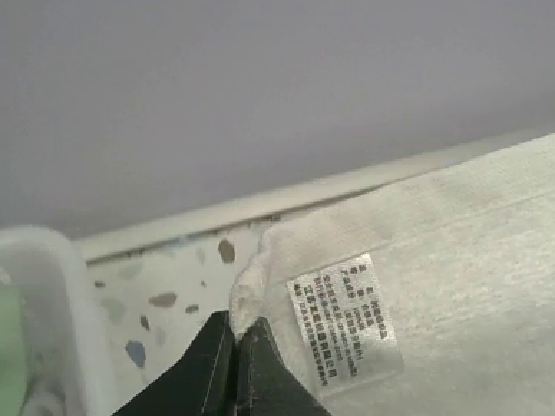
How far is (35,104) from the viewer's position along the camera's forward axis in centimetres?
30.7

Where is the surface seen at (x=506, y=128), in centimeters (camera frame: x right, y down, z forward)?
(20.7, -7.2, 50.9)

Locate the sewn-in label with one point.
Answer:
[343, 320]

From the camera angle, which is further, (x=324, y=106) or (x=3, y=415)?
(x=324, y=106)

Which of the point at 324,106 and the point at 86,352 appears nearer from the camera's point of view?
the point at 86,352

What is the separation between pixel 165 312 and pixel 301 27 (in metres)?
0.222

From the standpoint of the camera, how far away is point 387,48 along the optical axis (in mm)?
361

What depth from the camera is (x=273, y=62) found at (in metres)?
0.339

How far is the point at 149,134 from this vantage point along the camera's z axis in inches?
14.16

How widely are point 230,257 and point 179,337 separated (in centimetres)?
7.3

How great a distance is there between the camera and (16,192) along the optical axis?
0.368 m

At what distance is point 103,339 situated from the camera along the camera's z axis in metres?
0.298

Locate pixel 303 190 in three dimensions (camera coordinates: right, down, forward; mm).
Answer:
(21, -15, 470)

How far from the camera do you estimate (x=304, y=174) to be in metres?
0.464

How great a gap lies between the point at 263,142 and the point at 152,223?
0.376ft

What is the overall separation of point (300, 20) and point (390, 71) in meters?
0.093

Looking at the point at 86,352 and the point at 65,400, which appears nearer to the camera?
the point at 86,352

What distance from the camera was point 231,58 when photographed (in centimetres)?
32.5
